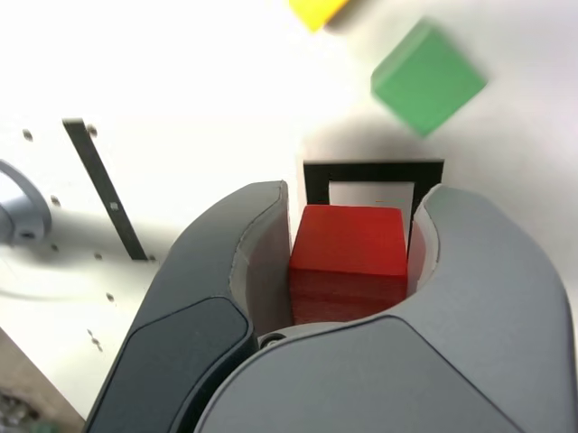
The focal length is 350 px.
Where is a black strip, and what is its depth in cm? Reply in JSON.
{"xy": [75, 126], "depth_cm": 27.9}
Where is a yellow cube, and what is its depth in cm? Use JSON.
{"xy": [316, 15], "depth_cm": 16.7}
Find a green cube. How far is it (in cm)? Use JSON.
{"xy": [424, 80], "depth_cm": 17.5}
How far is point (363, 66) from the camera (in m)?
0.213
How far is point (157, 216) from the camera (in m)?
0.319
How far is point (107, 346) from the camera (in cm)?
48.3
